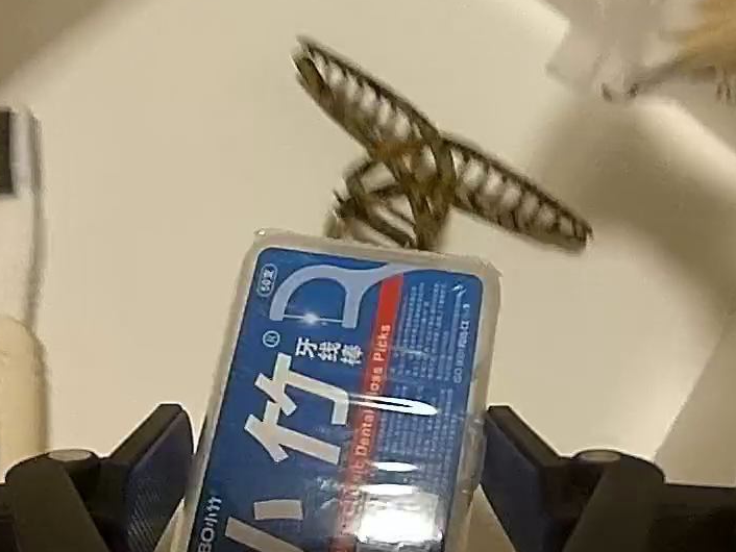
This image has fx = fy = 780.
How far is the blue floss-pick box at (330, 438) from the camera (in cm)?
14.4
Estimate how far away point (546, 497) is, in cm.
10.4
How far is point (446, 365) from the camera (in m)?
0.142
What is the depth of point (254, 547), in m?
0.130
